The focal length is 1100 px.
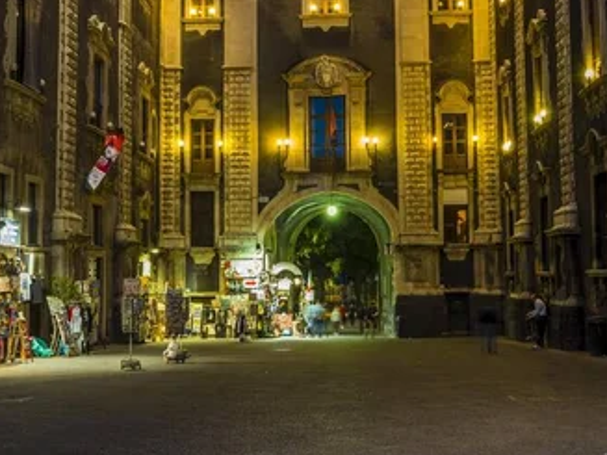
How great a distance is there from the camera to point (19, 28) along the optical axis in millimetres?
22790

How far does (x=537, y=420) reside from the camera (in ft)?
36.9

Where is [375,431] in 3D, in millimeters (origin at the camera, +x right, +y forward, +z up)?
(673, 10407, -1897)

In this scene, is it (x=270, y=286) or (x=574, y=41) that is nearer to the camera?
(x=574, y=41)

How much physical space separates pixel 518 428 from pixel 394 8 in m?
28.5

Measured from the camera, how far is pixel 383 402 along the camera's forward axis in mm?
13167

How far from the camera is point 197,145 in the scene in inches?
1498

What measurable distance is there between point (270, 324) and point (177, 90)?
862 centimetres

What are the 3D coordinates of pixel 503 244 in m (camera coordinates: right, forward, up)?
(6.46, 35.68, -0.53)

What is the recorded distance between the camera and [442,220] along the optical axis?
37373mm

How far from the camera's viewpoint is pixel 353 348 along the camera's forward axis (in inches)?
1097

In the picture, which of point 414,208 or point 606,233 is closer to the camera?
point 606,233

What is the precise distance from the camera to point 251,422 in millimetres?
11145

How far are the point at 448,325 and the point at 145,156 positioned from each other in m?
11.6

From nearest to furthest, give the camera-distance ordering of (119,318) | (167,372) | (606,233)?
(167,372) < (606,233) < (119,318)

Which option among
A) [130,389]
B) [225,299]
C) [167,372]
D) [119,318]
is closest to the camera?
[130,389]

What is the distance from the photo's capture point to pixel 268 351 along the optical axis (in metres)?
25.7

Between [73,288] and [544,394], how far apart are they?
42.1 ft

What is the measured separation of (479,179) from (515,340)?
751 cm

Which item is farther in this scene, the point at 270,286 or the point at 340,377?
the point at 270,286

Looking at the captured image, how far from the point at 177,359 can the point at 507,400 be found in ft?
29.6

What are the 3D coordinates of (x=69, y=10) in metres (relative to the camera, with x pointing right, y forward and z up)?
(-5.56, 25.89, 5.16)

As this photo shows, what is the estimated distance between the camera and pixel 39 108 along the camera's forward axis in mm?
23967
